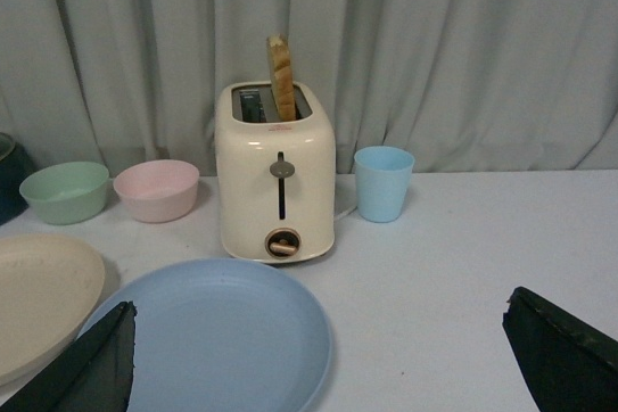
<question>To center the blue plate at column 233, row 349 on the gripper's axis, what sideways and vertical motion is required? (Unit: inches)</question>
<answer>Left 1.5 inches / down 10.1 inches.</answer>
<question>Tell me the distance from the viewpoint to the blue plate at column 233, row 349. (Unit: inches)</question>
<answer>16.5 inches.</answer>
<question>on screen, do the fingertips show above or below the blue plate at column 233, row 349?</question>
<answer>Above.</answer>
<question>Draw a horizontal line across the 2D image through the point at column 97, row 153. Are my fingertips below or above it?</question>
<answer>Below.</answer>
